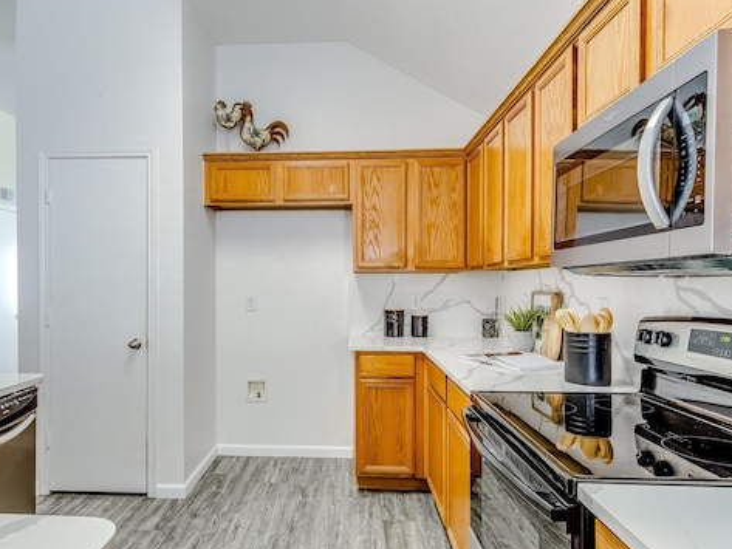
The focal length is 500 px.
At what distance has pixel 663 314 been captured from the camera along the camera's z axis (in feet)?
5.83

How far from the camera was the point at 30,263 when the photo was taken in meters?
2.84

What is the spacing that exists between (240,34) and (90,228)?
1.72m

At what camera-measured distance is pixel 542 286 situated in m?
2.90

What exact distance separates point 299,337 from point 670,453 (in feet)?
8.94

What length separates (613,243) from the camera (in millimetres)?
1377

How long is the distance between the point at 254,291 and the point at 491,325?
1688mm

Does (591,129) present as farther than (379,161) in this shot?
No

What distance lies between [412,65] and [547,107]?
1.66 m

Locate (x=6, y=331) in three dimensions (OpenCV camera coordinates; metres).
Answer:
(-3.71, 0.59, 4.80)

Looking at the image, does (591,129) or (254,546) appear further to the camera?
(254,546)

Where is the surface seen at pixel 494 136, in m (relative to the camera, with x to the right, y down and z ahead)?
(0.68, -0.74, 2.78)

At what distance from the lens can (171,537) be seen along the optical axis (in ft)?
7.79

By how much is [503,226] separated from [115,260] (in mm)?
2233

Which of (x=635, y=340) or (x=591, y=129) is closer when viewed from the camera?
(x=591, y=129)

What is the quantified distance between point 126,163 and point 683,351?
2.89 m

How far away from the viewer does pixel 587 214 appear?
156 centimetres

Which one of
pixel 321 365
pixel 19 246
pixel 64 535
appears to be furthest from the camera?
pixel 321 365

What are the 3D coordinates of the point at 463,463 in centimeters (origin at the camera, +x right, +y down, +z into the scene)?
(38, 74, 197)

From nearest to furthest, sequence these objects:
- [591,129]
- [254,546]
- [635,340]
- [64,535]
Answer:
[64,535], [591,129], [635,340], [254,546]

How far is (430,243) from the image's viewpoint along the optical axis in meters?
3.32

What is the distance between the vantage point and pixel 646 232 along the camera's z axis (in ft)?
4.02

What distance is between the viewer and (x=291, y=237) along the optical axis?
3592 millimetres
